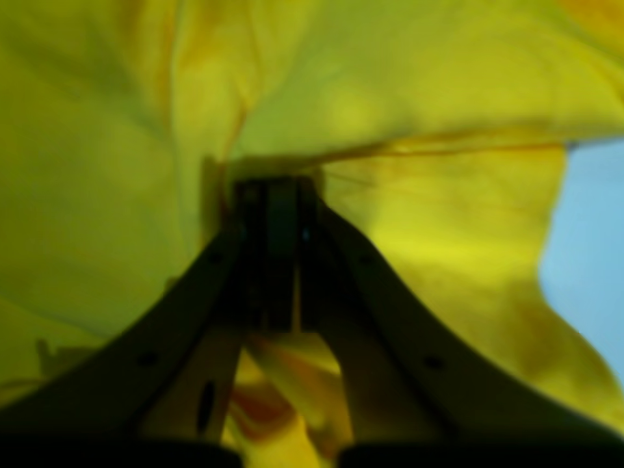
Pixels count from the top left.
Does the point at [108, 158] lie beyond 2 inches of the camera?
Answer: Yep.
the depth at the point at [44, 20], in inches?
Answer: 4
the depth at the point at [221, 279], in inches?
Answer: 3
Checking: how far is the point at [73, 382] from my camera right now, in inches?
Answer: 2
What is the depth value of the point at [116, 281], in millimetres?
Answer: 119
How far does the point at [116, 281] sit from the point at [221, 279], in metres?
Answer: 0.06
